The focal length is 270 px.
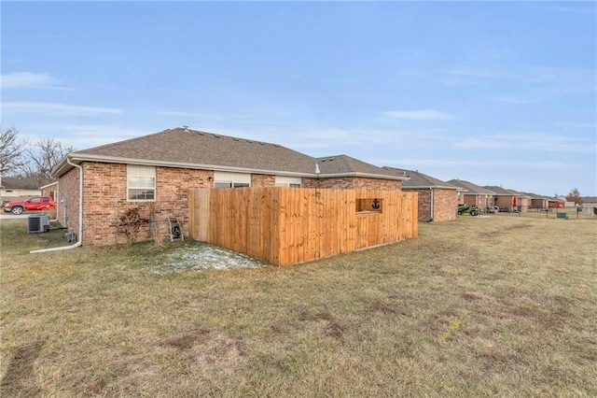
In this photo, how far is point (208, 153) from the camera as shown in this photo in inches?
478

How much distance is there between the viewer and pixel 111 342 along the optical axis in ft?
10.4

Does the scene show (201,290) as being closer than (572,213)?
Yes

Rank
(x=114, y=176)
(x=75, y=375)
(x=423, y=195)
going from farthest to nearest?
(x=423, y=195) > (x=114, y=176) > (x=75, y=375)

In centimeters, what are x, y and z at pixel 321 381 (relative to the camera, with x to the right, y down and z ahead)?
(21, 169, 250)

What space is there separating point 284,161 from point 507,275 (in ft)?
36.9

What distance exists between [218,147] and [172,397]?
12224mm

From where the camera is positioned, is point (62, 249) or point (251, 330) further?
point (62, 249)

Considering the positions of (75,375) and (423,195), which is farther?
(423,195)

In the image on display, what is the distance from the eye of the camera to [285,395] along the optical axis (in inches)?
91.2

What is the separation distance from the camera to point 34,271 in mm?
6004

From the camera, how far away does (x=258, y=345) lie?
10.3 ft

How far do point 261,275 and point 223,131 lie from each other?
633 inches

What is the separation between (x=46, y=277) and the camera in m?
5.57

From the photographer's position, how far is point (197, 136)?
13523 millimetres

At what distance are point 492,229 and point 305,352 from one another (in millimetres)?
16515

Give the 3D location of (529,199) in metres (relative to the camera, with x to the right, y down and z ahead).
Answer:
(44.15, 0.09, 51.75)

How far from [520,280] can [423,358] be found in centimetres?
443

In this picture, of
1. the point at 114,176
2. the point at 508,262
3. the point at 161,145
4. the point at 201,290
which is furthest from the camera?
the point at 161,145

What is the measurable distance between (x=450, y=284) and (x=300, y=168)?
10.5 meters

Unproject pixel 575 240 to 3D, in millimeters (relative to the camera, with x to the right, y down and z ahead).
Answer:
(11762, 1765, 11508)

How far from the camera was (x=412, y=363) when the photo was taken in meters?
2.79

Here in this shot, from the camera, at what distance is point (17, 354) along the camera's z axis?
290 cm
